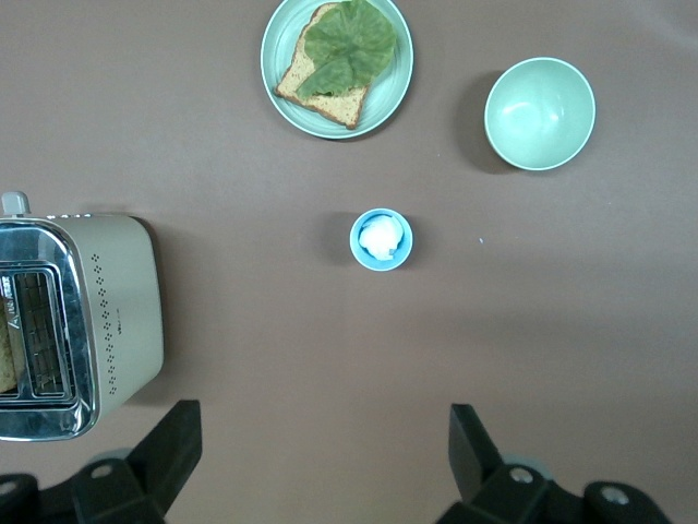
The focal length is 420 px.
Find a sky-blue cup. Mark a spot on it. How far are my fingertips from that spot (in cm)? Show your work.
Where the fingertips would meet: at (325, 426), depth ~ 16.4 cm
Sky-blue cup: at (362, 255), depth ~ 56.0 cm
Ahead = object depth - fingertip depth = 56.0 - 16.4 = 39.6 cm
Right of the fingertips ~ 2.4 cm
Down from the fingertips ~ -7.6 cm
Distance = sqrt(ahead**2 + right**2 + down**2) = sqrt(39.6**2 + 2.4**2 + (-7.6)**2) = 40.4 cm
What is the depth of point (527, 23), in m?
0.549
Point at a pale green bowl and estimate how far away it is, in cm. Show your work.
Location: (541, 108)
Edge pixels: (539, 57), (539, 169)
Span in the image = 169 - 57 = 112 px
Real span ~ 13.4 cm
Distance from the camera = focal length * real span / span in the image = 420 * 13.4 / 112 = 50.2 cm
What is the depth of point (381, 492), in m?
0.659
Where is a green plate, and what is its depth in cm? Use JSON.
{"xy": [273, 64], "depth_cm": 55.3}
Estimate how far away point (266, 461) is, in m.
0.658
